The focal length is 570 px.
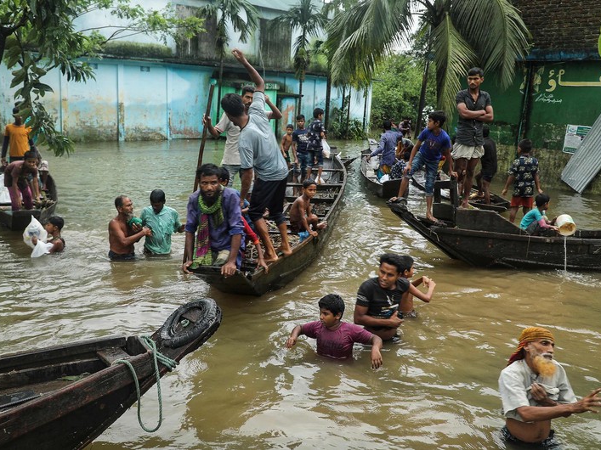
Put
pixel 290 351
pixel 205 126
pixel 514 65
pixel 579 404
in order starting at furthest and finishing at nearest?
1. pixel 514 65
2. pixel 205 126
3. pixel 290 351
4. pixel 579 404

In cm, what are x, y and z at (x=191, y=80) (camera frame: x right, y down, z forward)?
(-467, -621, 2449)

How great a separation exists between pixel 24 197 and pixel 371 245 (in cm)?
580

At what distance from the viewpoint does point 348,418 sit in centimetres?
447

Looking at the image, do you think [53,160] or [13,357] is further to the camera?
[53,160]

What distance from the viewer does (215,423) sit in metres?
4.33

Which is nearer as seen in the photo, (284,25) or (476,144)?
(476,144)

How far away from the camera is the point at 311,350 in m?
5.57

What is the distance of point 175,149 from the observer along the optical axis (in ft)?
69.8

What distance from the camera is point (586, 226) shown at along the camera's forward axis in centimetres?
1097

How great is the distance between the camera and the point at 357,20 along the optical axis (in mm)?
14490

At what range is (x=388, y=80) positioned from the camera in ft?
119

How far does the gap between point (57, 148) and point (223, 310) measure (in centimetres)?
252

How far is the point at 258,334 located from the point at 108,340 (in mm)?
2396

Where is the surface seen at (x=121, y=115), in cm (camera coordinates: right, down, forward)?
(-710, -436, 2254)

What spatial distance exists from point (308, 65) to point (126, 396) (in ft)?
82.5

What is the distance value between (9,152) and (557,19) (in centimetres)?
1299

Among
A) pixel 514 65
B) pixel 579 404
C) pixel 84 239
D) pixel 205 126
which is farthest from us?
pixel 514 65

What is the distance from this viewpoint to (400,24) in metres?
14.1

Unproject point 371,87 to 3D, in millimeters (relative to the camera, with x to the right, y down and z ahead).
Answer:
(3911, -7671, 31958)

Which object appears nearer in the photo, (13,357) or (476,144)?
(13,357)

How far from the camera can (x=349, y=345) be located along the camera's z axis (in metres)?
5.25

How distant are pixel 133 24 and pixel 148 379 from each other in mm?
19368
